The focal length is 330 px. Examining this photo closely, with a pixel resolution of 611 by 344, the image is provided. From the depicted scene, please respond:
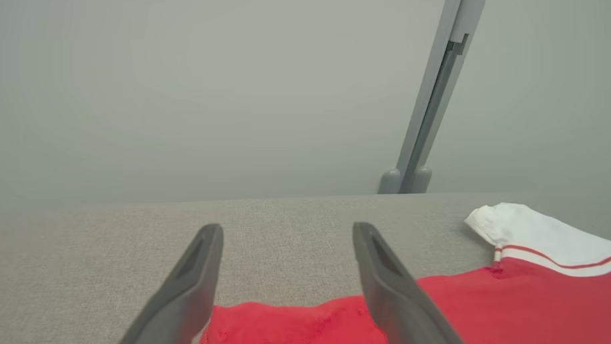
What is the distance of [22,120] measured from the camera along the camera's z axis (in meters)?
0.49

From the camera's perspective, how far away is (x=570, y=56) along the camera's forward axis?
25.48 inches

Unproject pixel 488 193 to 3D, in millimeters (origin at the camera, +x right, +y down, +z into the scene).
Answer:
(242, 29, 431)

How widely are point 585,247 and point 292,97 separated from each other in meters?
0.45

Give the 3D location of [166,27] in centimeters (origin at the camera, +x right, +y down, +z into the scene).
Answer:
(-20.3, -21.1, 48.4)

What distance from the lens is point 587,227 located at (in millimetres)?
372

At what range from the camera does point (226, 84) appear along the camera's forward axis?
54.1 centimetres

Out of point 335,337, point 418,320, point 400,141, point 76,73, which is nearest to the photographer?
point 418,320

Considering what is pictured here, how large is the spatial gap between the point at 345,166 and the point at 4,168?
0.61 meters

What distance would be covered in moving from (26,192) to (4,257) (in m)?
0.37

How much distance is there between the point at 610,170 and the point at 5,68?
127.8 cm

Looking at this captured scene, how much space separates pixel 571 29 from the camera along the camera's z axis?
2.036 feet

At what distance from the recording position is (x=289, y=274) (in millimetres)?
259

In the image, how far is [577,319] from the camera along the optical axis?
0.796 ft

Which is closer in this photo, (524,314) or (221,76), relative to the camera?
(524,314)

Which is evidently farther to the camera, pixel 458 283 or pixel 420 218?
pixel 420 218

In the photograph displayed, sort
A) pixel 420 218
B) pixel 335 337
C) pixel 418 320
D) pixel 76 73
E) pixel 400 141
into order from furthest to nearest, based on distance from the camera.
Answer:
1. pixel 400 141
2. pixel 76 73
3. pixel 420 218
4. pixel 335 337
5. pixel 418 320

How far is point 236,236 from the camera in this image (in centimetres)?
29.9

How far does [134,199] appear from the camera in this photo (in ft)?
1.95

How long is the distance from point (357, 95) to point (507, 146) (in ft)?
1.26

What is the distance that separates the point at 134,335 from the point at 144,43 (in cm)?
52.1

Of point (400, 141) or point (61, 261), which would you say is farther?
point (400, 141)

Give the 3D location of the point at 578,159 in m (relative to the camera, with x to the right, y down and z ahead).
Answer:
(0.660, -0.031, 0.788)
